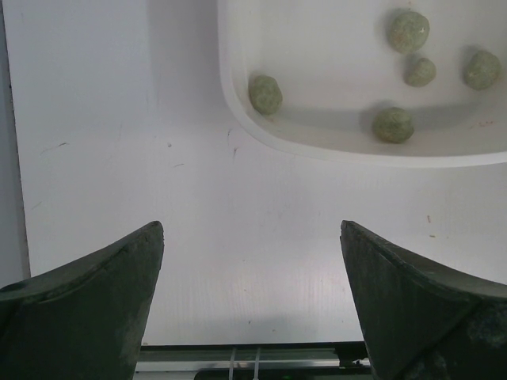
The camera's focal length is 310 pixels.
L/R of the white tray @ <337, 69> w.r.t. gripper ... right
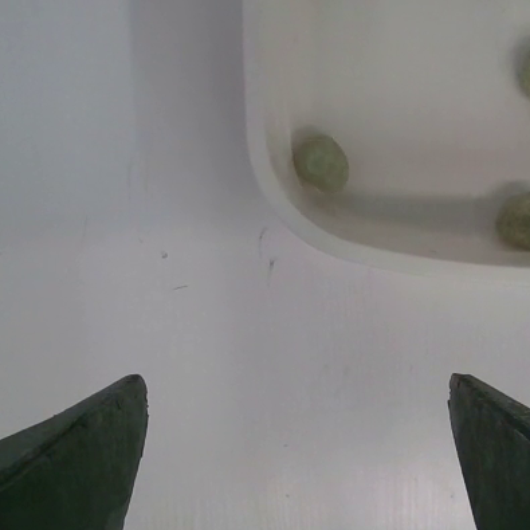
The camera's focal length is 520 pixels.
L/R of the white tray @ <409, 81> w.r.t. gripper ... right
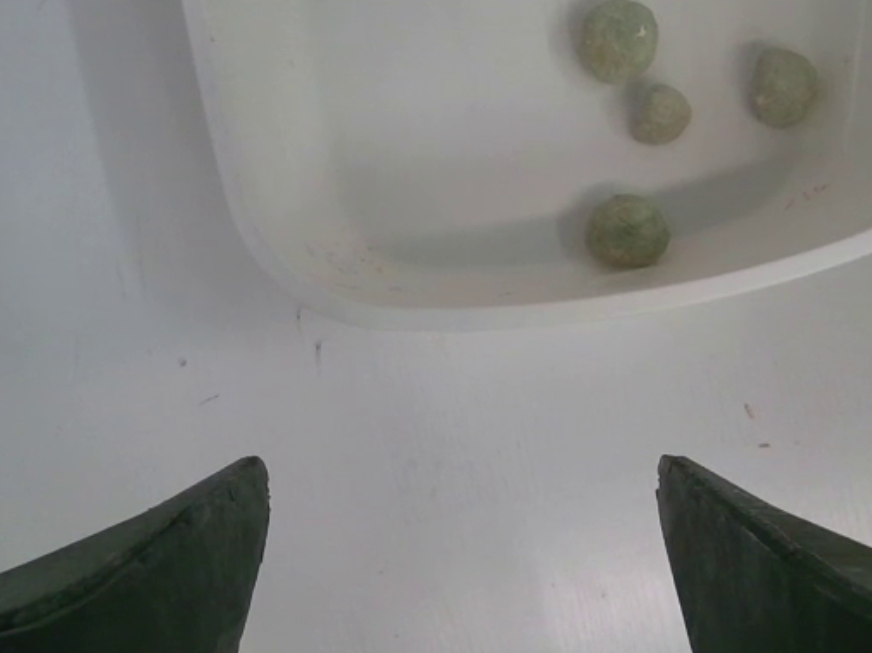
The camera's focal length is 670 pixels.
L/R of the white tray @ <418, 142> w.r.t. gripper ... left
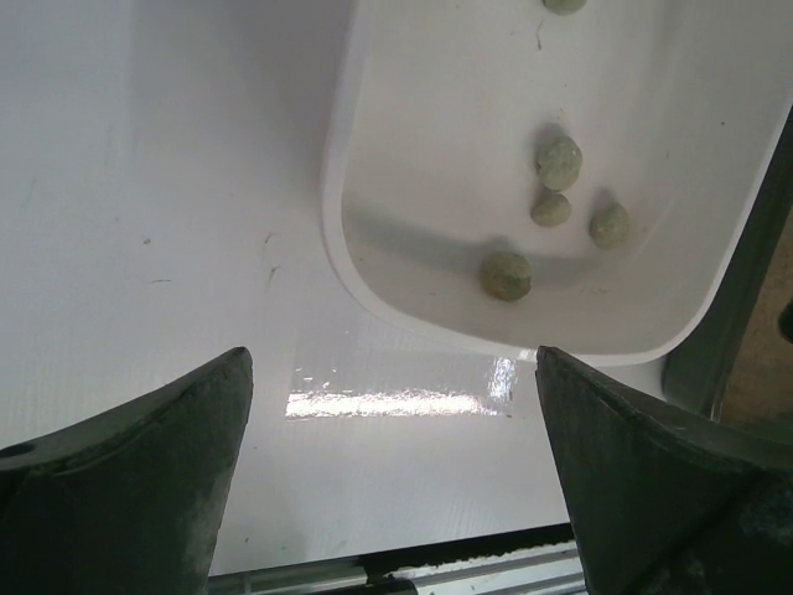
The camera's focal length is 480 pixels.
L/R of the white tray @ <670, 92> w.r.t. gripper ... right
